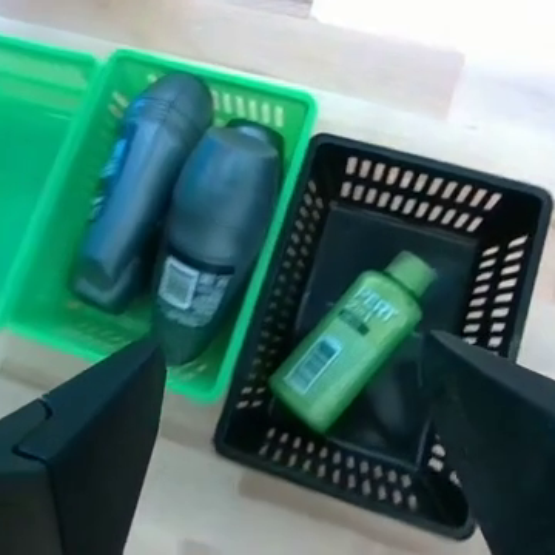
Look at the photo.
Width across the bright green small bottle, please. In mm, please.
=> approximately 36 millimeters
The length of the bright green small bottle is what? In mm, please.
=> approximately 98 millimeters
